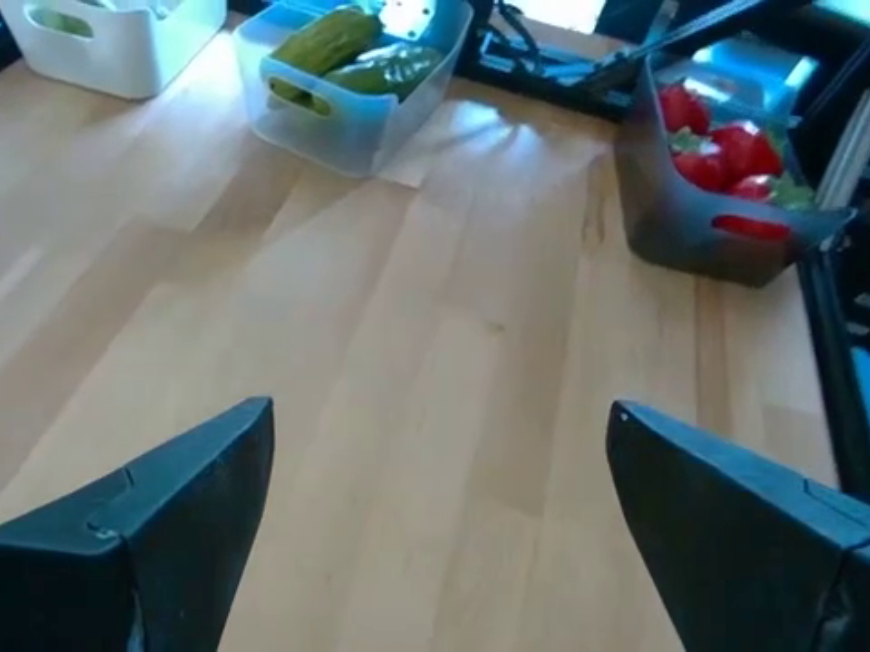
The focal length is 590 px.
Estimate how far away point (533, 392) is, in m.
0.387
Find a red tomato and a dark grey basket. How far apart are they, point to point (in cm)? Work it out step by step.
Red tomato: pixel (742, 138), depth ≈ 48.0 cm
Dark grey basket: pixel (676, 238), depth ≈ 44.9 cm
Offset across the image ≈ 11.2 cm
Depth offset = 48.0 − 44.9 = 3.1 cm
Total distance = √(offset across the image² + depth offset²) = √(11.2² + 3.1²) = 11.6 cm
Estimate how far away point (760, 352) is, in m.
0.436
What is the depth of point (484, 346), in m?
0.403
